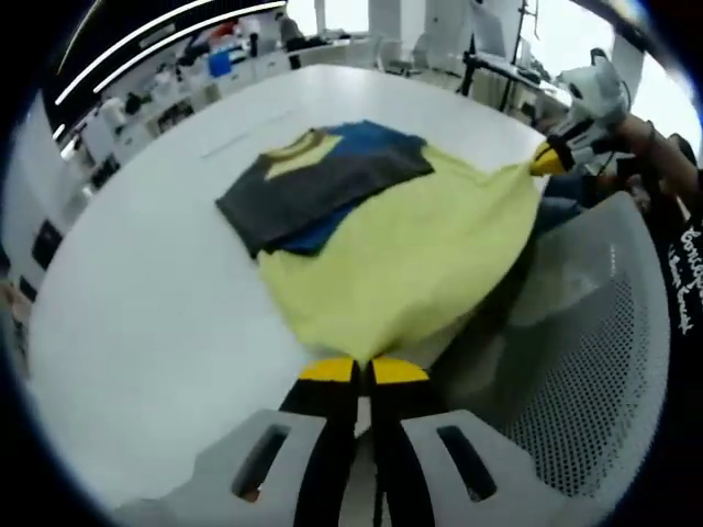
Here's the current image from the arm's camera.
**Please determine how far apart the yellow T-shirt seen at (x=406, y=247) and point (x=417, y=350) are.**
about 10.3 centimetres

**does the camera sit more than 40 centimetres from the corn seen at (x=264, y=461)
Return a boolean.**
can't see any corn

